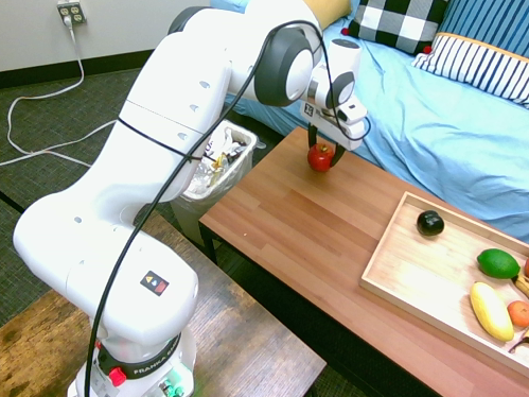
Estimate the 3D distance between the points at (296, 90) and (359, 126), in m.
0.516
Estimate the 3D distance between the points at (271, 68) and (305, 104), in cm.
61.9
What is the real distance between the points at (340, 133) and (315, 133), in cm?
11.6
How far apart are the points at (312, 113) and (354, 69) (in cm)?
19.6
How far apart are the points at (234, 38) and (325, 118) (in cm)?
58.4
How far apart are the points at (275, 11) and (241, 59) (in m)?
0.119
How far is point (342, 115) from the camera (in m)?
1.010
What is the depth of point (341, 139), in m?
1.065
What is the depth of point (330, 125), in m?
1.084
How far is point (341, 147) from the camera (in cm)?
108.7
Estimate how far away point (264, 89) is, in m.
0.544
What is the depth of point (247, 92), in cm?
57.2
